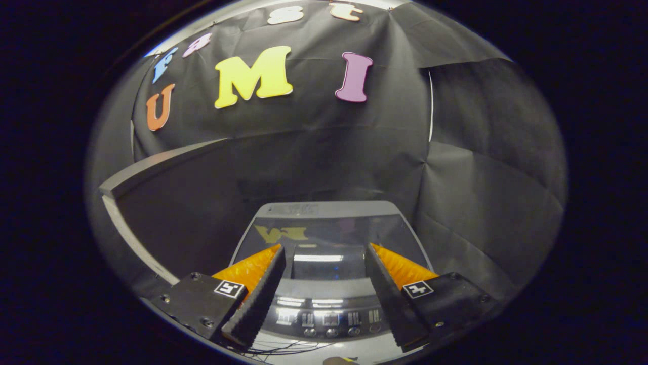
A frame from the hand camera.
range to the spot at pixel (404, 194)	0.71 meters.
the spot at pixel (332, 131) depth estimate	0.67 meters.
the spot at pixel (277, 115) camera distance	0.59 meters.
